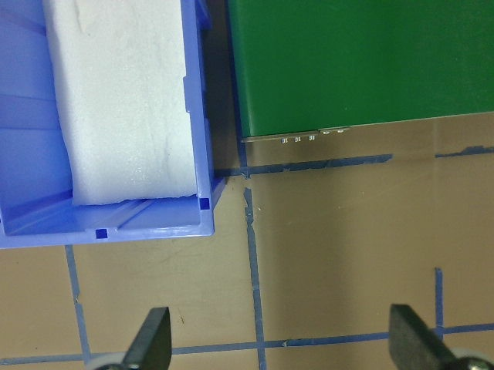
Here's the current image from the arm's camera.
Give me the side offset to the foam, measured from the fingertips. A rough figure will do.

Left: 0.16 metres.

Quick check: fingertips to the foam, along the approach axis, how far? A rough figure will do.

0.26 metres.

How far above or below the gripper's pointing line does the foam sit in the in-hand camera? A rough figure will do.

Up: 0.18 metres.

